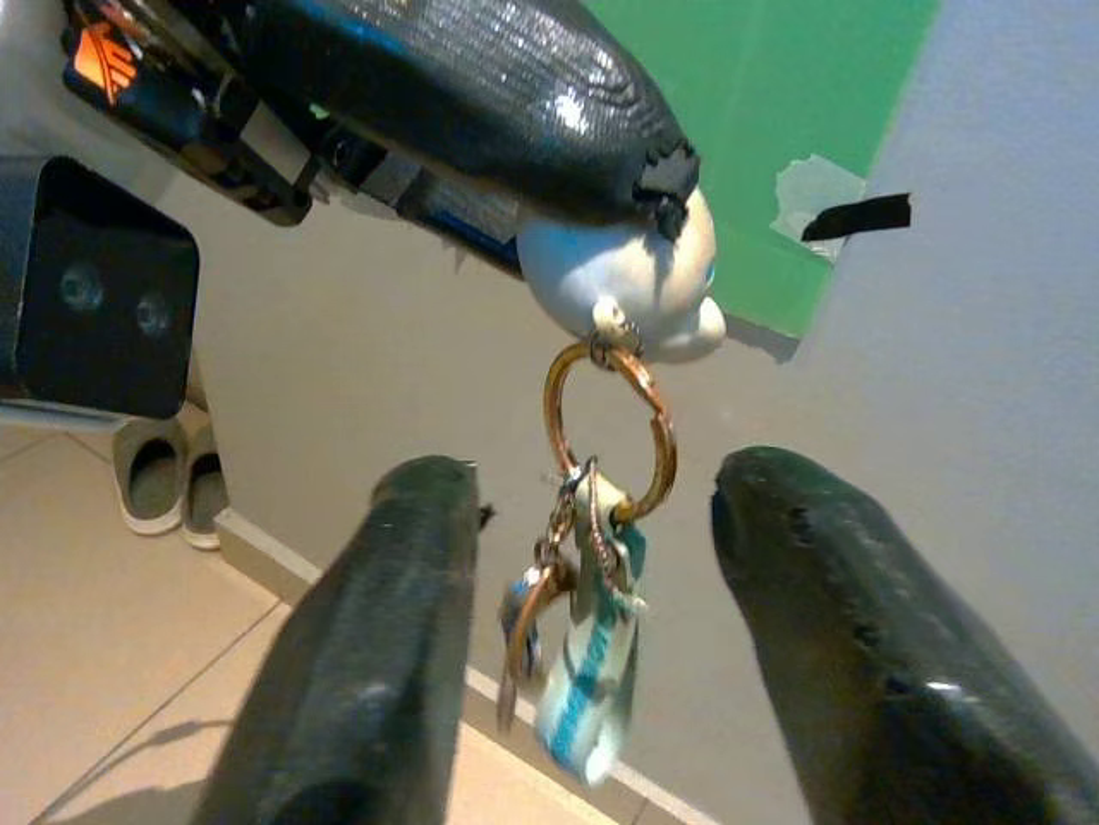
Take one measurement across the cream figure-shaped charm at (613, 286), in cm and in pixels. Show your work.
Real size: about 2.8 cm
Opposite edges: (535, 298), (714, 271)
Size in pixels = sqrt((714 - 535)^2 + (298 - 271)^2) = 181 px
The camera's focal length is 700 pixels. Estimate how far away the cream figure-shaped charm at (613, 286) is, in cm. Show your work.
Depth = focal length * real size / size in pixels = 700 * 2.8 / 181 = 10.8 cm
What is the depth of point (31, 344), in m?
0.112
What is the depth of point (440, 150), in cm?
8.9
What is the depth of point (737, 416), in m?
0.472
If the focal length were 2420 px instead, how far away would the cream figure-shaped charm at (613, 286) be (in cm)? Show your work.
Depth = focal length * real size / size in pixels = 2420 * 2.8 / 181 = 37.4 cm
